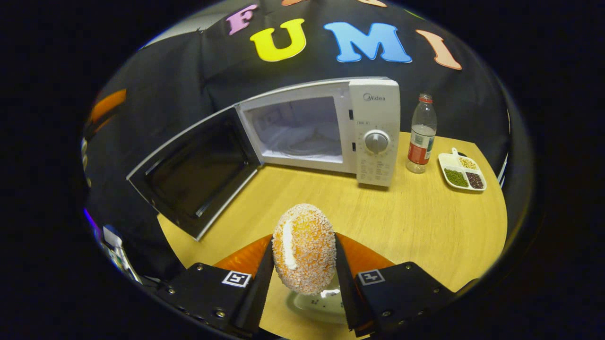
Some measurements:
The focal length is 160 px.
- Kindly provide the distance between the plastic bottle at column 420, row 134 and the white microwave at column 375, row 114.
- 15.3cm.
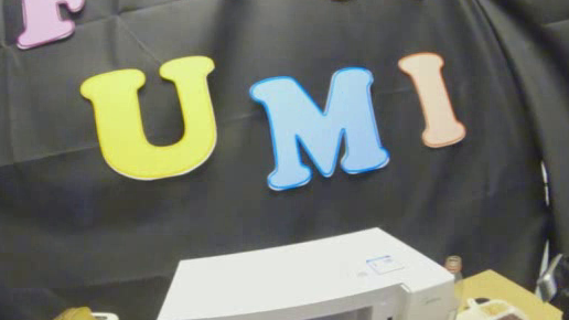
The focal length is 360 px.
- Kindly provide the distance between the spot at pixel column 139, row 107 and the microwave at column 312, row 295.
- 64.6cm.
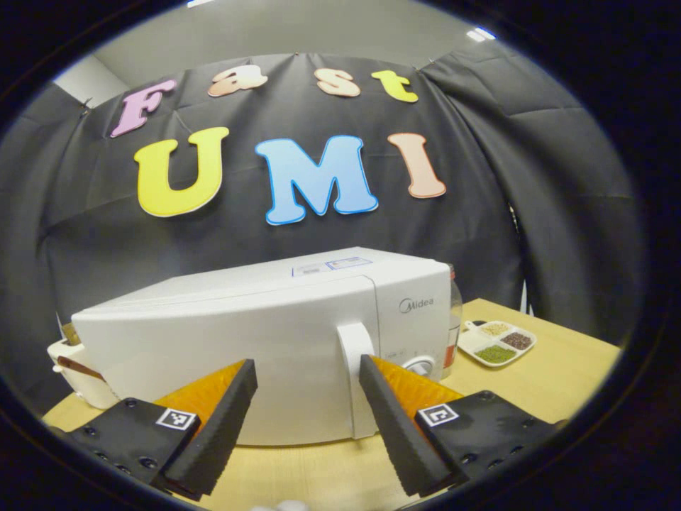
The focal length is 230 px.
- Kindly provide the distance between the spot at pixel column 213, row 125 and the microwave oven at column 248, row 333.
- 78.5cm.
